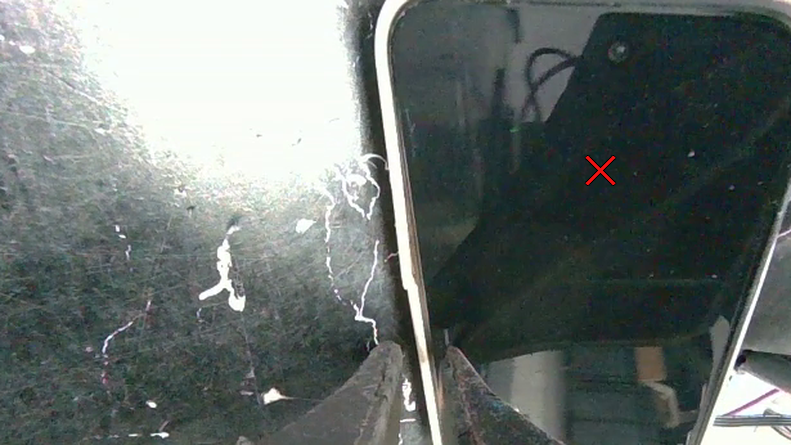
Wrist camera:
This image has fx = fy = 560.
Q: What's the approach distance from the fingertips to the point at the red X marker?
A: About 1.2 cm.
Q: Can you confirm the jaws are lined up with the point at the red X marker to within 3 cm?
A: No.
